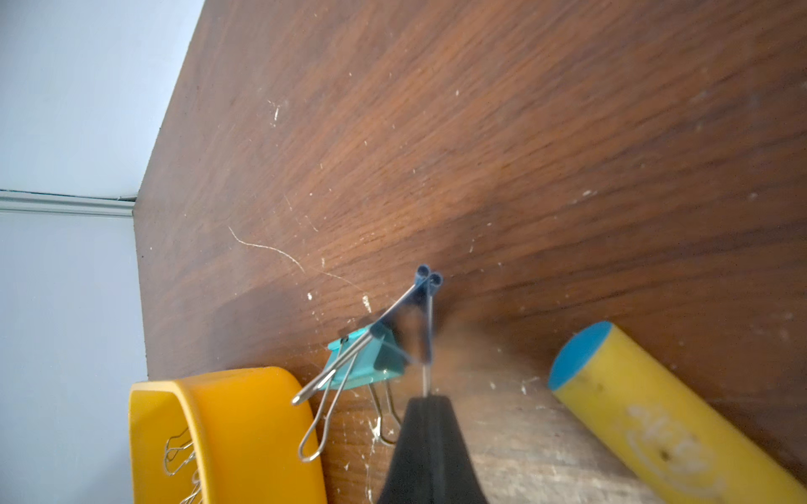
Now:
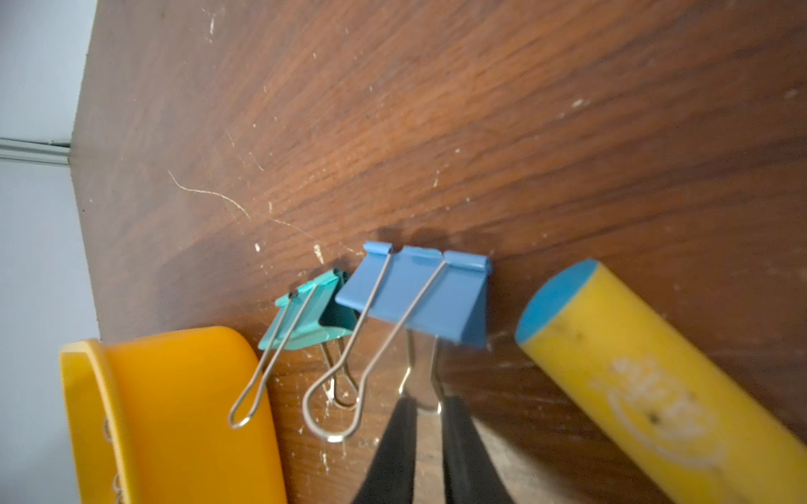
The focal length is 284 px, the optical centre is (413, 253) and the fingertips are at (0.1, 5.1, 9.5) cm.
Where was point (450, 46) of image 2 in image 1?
[481, 143]
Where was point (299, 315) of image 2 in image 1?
[354, 359]
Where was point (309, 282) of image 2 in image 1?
[360, 329]
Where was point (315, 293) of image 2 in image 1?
[368, 340]
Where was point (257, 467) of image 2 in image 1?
[308, 501]
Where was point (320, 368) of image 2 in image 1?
[367, 407]
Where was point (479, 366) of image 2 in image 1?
[516, 407]
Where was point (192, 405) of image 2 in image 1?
[256, 439]
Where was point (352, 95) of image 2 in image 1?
[398, 175]
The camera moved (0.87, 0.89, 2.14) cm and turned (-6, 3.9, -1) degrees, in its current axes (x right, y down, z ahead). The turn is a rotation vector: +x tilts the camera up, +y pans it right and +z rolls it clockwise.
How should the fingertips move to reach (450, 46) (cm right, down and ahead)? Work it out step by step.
Match in image 1: (481, 143)
Lens distortion: small
Without the rotation = (481, 143) rotated by (6, -3.9, 1) degrees = (466, 110)
Disparity in y = 110 - 46 = 64 px
Pixels from centre = 110 - 253 = -143 px
Depth = (focal length · move down - pixels from centre · move ahead) / disparity = (284 · 0.89 - (-143) · 2.14) / 64 = (252.76 - (-306.02)) / 64 = 558.78 / 64 = 8.7 cm
Right of the camera ≈ 1.1 cm
Down from the camera ≈ -6.0 cm
Offset = (right, down, depth) - fingertips = (1.1, -6.0, 8.7) - (0.1, 5.1, 9.5) = (1.0, -11.1, -0.8) cm
Between the fingers? no
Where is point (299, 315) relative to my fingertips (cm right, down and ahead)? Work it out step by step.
Match in image 1: (354, 359)
Lens distortion: small
Without the rotation = (354, 359) rotated by (6, -3.9, 1) degrees = (334, 327)
Disparity in x = 334 - 299 = 35 px
Pixels from centre = 334 - 413 = -79 px
Depth = (focal length · move right - pixels from centre · move ahead) / disparity = (284 · 0.87 - (-79) · 2.14) / 35 = (247.08 - (-169.06)) / 35 = 416.14 / 35 = 11.9 cm
Right of the camera ≈ -4.8 cm
Down from the camera ≈ 2.4 cm
Offset = (right, down, depth) - fingertips = (-4.8, 2.4, 11.9) - (0.1, 5.1, 9.5) = (-4.9, -2.7, 2.4) cm
Between the fingers? no
